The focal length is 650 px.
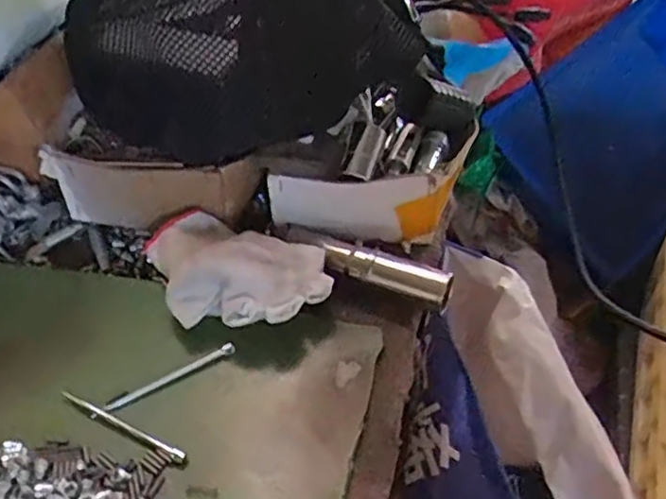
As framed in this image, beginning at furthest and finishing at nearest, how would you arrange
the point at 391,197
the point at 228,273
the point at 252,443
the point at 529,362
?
the point at 529,362 → the point at 391,197 → the point at 228,273 → the point at 252,443

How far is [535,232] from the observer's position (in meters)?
0.987

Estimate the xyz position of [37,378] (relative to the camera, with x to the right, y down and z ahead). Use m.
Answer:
(-0.179, 0.078, 0.402)

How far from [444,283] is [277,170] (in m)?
0.138

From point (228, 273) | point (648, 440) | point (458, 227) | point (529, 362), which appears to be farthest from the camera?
point (458, 227)

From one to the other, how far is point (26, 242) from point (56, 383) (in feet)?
0.478

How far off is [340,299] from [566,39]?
77.7 centimetres

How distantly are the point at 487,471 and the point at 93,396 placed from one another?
0.371 meters

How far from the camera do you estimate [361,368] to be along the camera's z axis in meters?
0.403

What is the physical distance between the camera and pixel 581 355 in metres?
0.963

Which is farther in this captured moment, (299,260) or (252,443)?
(299,260)

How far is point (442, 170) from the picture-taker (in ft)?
1.484

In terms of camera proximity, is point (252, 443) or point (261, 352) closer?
point (252, 443)

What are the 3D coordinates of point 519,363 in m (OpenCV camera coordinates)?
(0.178, 0.108, 0.614)

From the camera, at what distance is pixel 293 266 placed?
1.378 feet

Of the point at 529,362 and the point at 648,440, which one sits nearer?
the point at 529,362

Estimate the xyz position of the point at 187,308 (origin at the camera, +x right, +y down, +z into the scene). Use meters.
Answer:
(-0.092, 0.038, 0.418)

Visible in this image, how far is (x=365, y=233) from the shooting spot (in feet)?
1.575

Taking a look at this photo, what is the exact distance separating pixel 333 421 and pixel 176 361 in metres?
0.106

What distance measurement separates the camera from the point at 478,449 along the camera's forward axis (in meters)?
0.602

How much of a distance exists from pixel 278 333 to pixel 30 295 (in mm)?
170

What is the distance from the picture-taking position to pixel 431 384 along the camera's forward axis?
25.25 inches

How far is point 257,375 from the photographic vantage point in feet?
1.318
